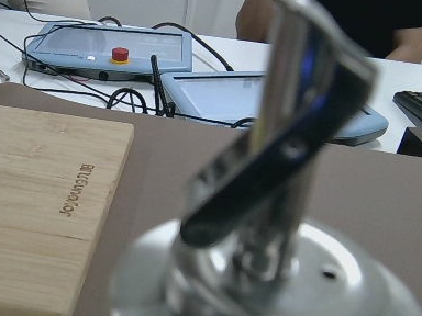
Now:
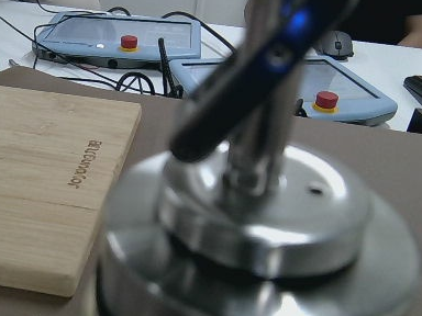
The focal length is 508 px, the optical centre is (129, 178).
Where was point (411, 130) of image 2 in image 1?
[402, 150]
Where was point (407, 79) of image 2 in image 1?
[396, 94]
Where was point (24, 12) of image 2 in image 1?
[14, 21]
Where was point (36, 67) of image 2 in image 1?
[26, 79]
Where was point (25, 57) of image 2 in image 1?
[15, 68]
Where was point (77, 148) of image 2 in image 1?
[69, 173]
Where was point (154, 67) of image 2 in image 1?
[145, 79]
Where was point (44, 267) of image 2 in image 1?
[35, 304]
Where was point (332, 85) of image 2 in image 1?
hidden
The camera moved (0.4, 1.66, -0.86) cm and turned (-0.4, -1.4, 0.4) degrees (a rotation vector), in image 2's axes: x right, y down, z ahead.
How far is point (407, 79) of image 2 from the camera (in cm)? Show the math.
Match in image 1: (396, 94)
Lens distortion: small
Corrected for the turn = (396, 94) rotated by (0.4, 1.4, -0.4) degrees = (412, 87)
Disparity in y = 87 − 79 = 8 px, too small to triangulate
Estimated depth ≈ 88.8 cm
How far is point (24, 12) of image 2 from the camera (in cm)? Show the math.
Match in image 1: (14, 21)
Lens distortion: small
Corrected for the turn = (14, 21) rotated by (0.4, 1.4, -0.4) degrees = (26, 19)
Disparity in y = 19 − 12 = 7 px, too small to triangulate
Estimated depth ≈ 114.9 cm
